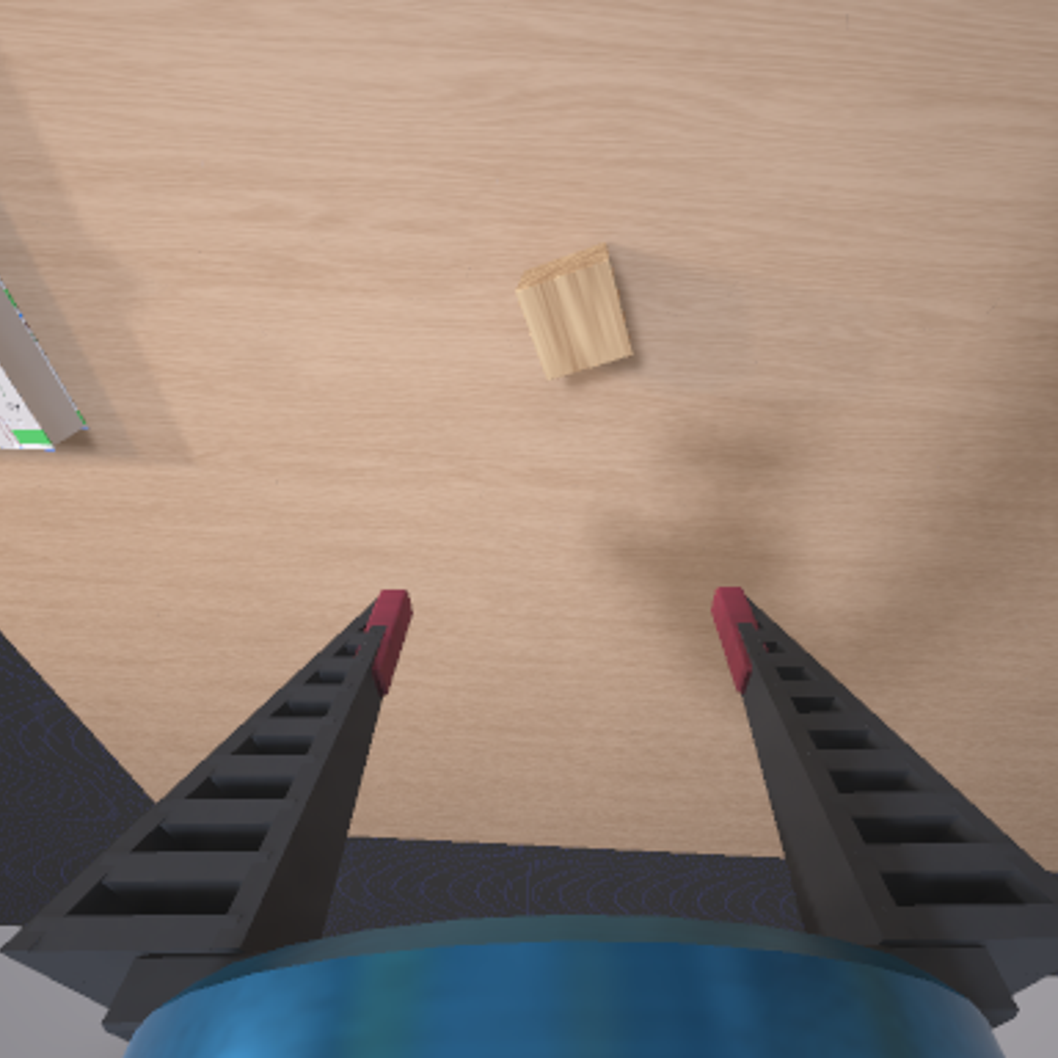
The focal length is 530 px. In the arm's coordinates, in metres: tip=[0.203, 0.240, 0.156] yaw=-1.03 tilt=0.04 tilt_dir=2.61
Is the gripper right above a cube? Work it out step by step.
Cube: at (574, 312)
Where the gripper would land: (576, 315)
Offset right in the image ≈ -0.002 m
Offset up in the image ≈ 0.001 m
Image right, in the arm's axes = (cos(yaw), sin(yaw)) = (cos(-1.03), sin(-1.03)) = (0.515, -0.857)
Image up, in the arm's axes = (-sin(yaw), cos(yaw)) = (0.857, 0.515)
Move = offset right × image right + offset up × image up = -0.002 × (0.515, -0.857) + 0.001 × (0.857, 0.515) = (0.000, 0.002) m
Goal = tip + move = (0.203, 0.240) + (0.000, 0.002) = (0.203, 0.242) m
Distance to move = √(0.000² + 0.002²) = 0.002 m
Lined up (within 0.02 m)? 0.002 < 0.02, so yes
